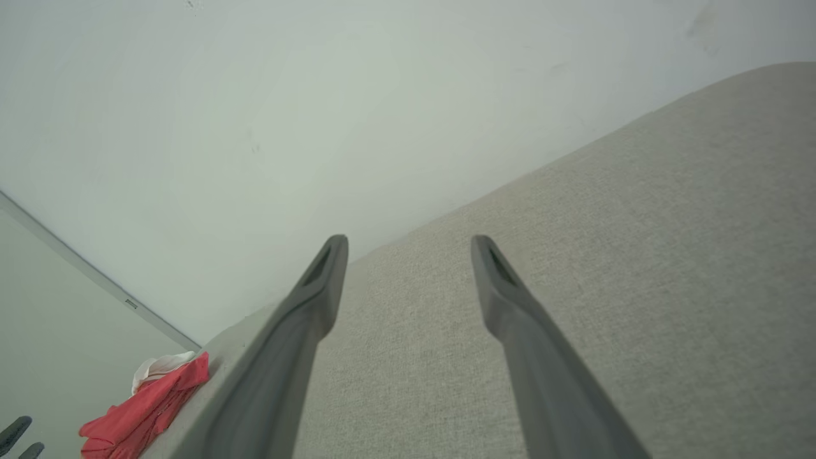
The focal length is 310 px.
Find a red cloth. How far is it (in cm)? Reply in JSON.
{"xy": [120, 432], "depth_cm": 41.9}
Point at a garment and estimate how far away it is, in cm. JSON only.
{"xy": [157, 367], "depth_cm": 52.4}
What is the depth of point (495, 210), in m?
0.400
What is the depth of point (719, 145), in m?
0.267
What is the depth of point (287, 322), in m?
0.074
